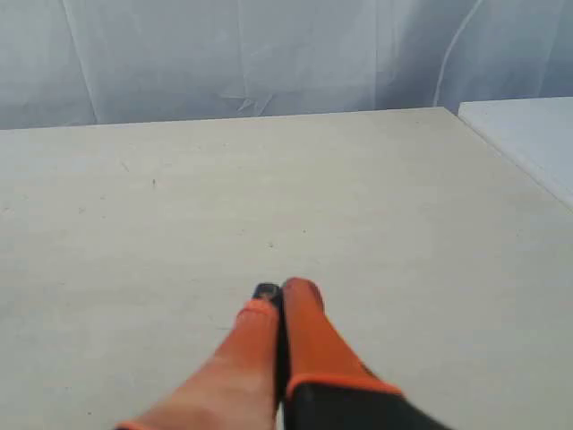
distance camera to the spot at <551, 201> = 474 millimetres
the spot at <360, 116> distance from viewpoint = 669 millimetres
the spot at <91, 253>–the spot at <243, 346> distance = 369 millimetres
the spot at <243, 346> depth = 82 millimetres
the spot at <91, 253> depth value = 408 millimetres
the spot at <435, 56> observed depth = 757 millimetres
